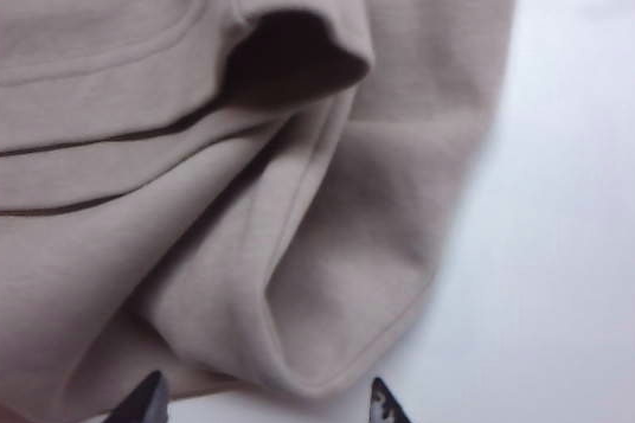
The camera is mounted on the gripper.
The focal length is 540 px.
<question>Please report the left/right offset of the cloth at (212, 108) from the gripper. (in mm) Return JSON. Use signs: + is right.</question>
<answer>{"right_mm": -15}</answer>
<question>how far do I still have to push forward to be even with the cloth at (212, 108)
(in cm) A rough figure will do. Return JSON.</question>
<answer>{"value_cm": 5}</answer>
